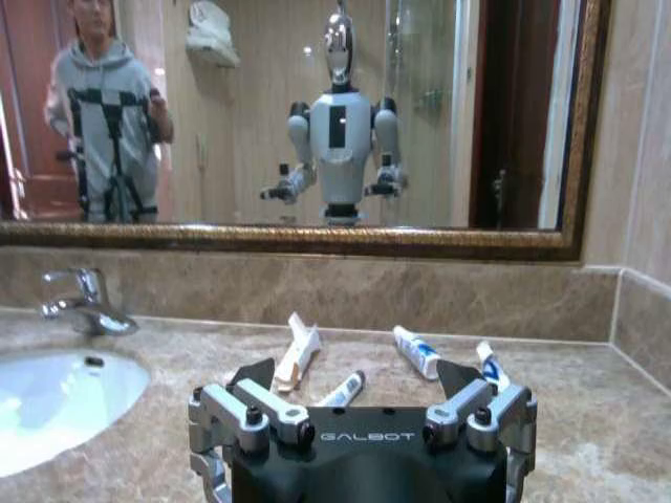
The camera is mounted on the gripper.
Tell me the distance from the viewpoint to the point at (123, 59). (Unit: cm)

Looks like 160.2 centimeters.

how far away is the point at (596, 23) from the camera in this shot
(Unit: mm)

Roughly 625 millimeters from the viewpoint.

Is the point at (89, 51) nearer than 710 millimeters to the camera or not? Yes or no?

No.

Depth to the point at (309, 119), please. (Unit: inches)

The depth is 63.4 inches.

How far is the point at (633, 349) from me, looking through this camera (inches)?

It's roughly 25.4 inches from the lens.

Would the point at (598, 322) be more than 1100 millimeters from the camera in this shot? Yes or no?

No.

